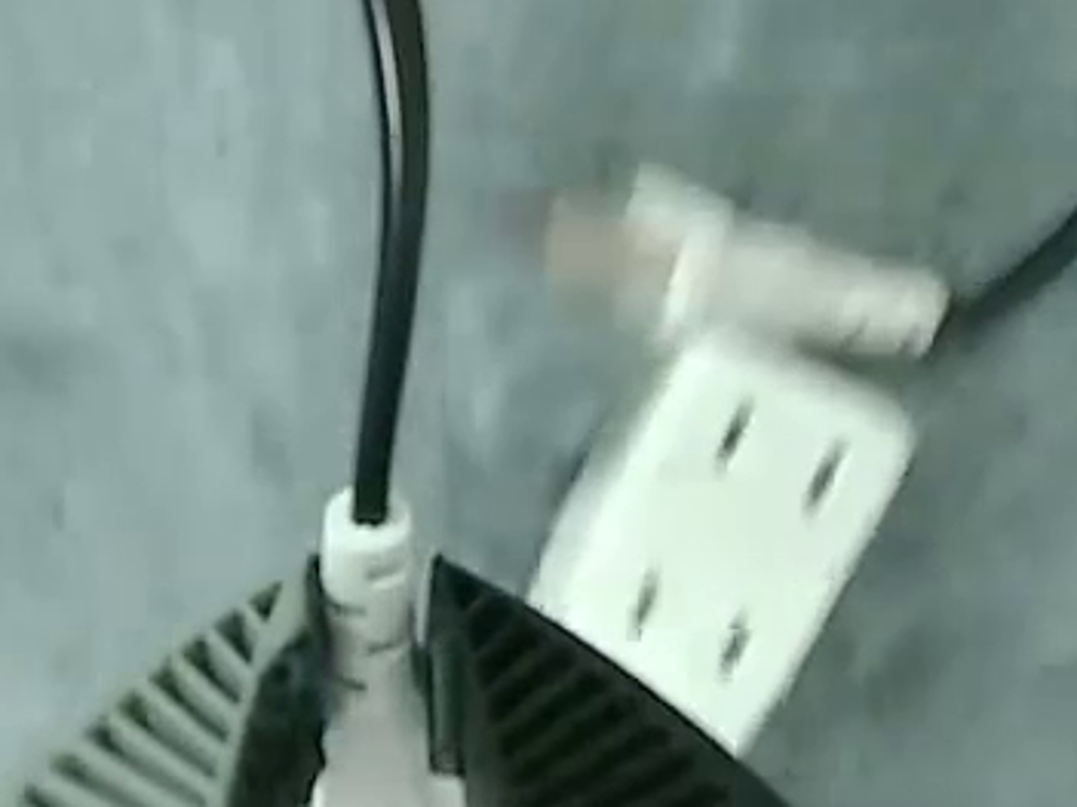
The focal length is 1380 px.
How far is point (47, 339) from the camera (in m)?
0.168
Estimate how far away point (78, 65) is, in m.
0.164
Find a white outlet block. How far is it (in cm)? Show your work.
Pixel: (713, 535)
Opposite edges: (595, 451), (840, 591)
Size in pixels = sqrt((840 - 595)^2 + (591 - 451)^2) = 282 px
Real size ≈ 3.3 cm
Depth = focal length * real size / size in pixels = 1380 * 3.3 / 282 = 16.1 cm
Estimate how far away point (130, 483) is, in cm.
17.2
